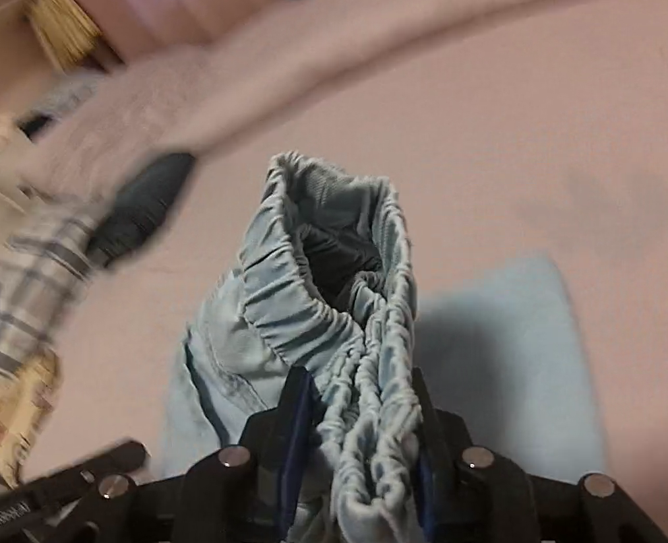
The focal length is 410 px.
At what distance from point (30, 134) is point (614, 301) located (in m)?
1.686

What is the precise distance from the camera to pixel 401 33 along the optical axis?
544mm

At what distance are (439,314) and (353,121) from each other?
13.55 inches

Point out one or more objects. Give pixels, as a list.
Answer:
- elastic waistband (331,321)

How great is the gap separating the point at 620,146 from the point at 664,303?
0.136 m

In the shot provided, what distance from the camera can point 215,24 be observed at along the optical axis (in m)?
1.333

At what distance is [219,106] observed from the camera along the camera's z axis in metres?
0.726

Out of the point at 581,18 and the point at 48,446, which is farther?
the point at 48,446

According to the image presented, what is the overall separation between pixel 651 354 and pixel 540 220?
0.116 meters

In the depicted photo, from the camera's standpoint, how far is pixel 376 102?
0.493 metres

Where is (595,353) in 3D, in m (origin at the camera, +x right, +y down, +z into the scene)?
(0.126, 0.040, 0.164)

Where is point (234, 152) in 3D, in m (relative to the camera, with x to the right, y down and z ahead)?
(-0.184, -0.217, 0.705)

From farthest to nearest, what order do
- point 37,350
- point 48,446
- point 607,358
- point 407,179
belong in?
point 37,350
point 48,446
point 407,179
point 607,358

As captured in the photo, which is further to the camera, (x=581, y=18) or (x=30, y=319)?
(x=30, y=319)

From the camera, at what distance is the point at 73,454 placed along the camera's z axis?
0.397 m

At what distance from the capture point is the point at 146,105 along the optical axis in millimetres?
1067

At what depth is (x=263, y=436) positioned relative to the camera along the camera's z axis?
86mm

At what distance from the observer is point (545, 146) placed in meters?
0.272
